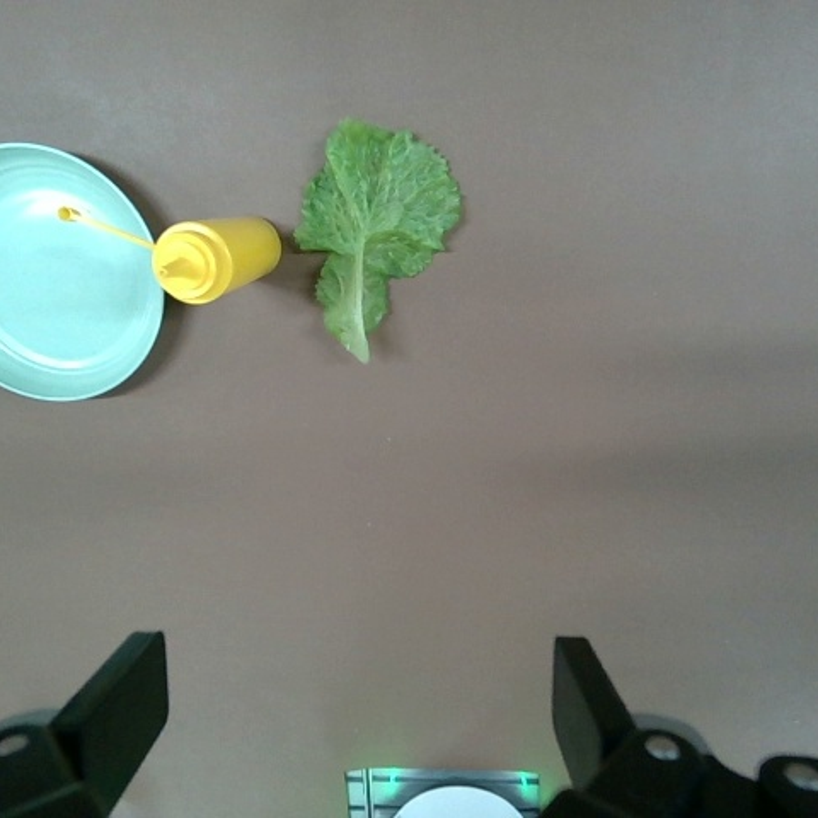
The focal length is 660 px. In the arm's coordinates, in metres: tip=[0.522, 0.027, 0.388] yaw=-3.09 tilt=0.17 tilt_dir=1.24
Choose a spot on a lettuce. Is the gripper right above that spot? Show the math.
Lettuce: pixel (384, 200)
Spot straight below the gripper: (421, 355)
Offset right in the picture ≈ -0.026 m
Offset up in the picture ≈ 0.121 m
Picture right, in the arm's axes = (cos(yaw), sin(yaw)) = (cos(-3.09), sin(-3.09)) = (-0.999, -0.052)
Picture up, in the arm's axes = (-sin(yaw), cos(yaw)) = (0.052, -0.999)
Move = offset right × picture right + offset up × picture up = -0.026 × (-0.999, -0.052) + 0.121 × (0.052, -0.999) = (0.032, -0.120) m
Target = tip + move = (0.522, 0.027) + (0.032, -0.120) = (0.554, -0.093) m
Length of the move = √(0.032² + (-0.120)²) = 0.124 m
Lined up (within 0.02 m)? 0.124 ≥ 0.02, so no
